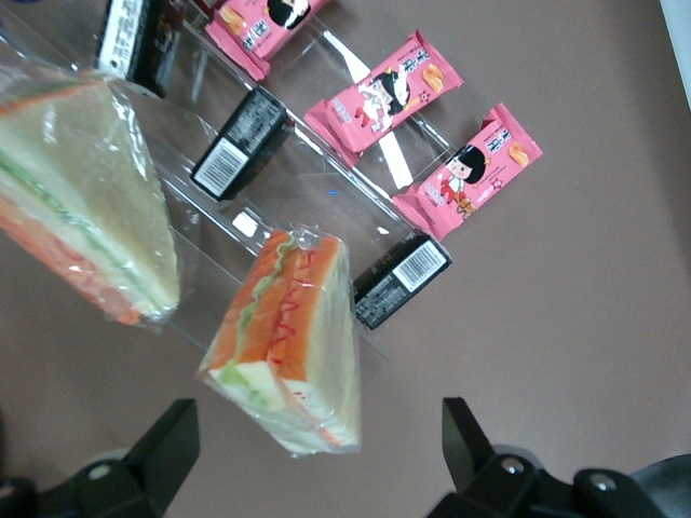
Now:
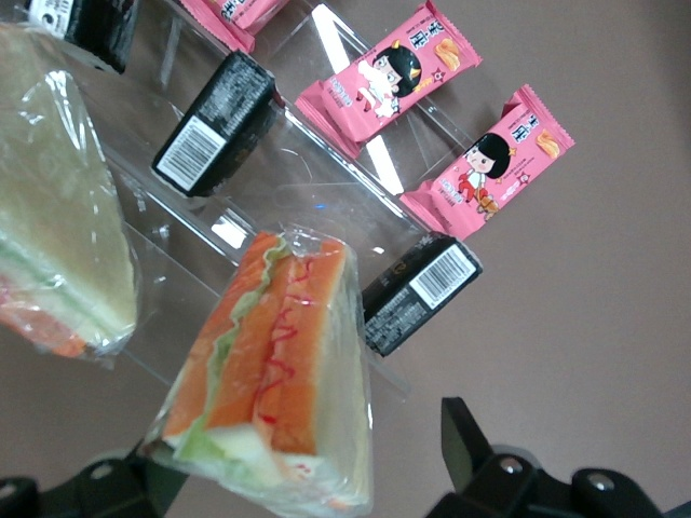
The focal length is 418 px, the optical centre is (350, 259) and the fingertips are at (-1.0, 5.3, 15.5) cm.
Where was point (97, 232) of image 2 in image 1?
[153, 230]
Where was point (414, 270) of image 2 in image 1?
[396, 260]
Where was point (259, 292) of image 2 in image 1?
[273, 277]
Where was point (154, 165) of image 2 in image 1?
[192, 176]
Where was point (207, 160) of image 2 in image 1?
[233, 172]
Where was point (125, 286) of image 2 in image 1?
[172, 271]
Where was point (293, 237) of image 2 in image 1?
[299, 234]
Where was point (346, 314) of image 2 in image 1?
[337, 294]
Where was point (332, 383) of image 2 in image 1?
[322, 341]
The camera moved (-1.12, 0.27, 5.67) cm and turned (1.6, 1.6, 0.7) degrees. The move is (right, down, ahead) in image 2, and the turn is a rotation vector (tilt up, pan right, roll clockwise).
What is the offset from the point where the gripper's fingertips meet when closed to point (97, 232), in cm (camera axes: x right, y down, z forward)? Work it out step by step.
In image 1: (153, 230)
Lens distortion: small
Without the rotation = (153, 230) rotated by (-1.6, -1.6, -0.7) degrees = (139, 244)
Parallax in x = 139 − 97 = 42 px
Pixels from centre = 139 − 350 = -211 px
Depth = (focal length × move right − pixels from centre × move ahead) / parallax = (418 × (-1.12) − (-211) × 5.67) / 42 = (-468.16 − (-1196.37)) / 42 = 728.21 / 42 = 17.3 cm
Right of the camera = (x − centre x) × depth / focal length = (97 − 350) × 17.3 / 418 = -10.5 cm
Down from the camera = (y − centre y) × depth / focal length = (232 − 259) × 17.3 / 418 = -1.1 cm
From the fingertips = (right, down, depth) − fingertips = (-10.5, -1.1, 17.3) − (-1.0, 5.3, 15.5) = (-9.5, -6.4, 1.8) cm
Between the fingers? no
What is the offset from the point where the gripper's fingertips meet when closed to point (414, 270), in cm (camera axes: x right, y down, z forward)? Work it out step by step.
In image 1: (396, 260)
Lens distortion: small
Without the rotation = (396, 260) rotated by (-1.6, -1.6, -0.7) degrees = (384, 271)
Parallax in x = 384 − 414 = -30 px
Pixels from centre = 384 − 350 = 34 px
Depth = (focal length × move right − pixels from centre × move ahead) / parallax = (418 × (-1.12) − 34 × 5.67) / (-30) = (-468.16 − 192.78) / (-30) = -660.94 / (-30) = 22.0 cm
Right of the camera = (x − centre x) × depth / focal length = (414 − 350) × 22.0 / 418 = 3.4 cm
Down from the camera = (y − centre y) × depth / focal length = (270 − 259) × 22.0 / 418 = 0.6 cm
From the fingertips = (right, down, depth) − fingertips = (3.4, 0.6, 22.0) − (-1.0, 5.3, 15.5) = (4.4, -4.7, 6.5) cm
Between the fingers? no
